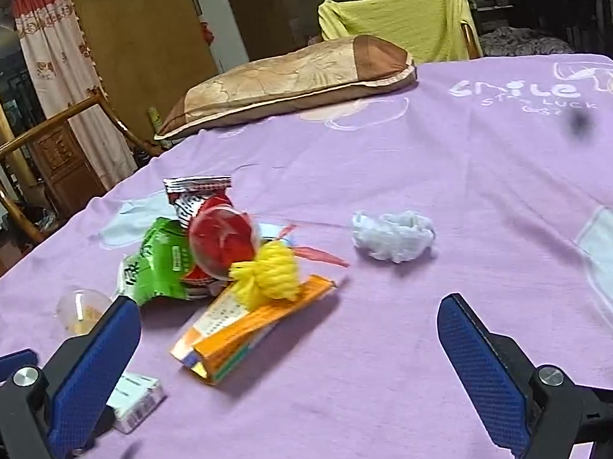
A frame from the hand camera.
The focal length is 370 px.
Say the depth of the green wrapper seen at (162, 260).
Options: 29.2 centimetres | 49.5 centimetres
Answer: 29.2 centimetres
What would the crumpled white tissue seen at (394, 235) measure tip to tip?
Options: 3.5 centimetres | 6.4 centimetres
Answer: 6.4 centimetres
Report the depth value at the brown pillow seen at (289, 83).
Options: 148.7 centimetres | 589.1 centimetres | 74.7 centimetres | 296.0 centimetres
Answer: 74.7 centimetres
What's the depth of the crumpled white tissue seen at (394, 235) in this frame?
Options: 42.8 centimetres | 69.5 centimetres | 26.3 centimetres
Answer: 26.3 centimetres
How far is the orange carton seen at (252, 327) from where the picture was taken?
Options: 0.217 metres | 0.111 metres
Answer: 0.217 metres
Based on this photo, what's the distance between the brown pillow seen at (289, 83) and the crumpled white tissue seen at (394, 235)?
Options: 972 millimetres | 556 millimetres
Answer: 556 millimetres
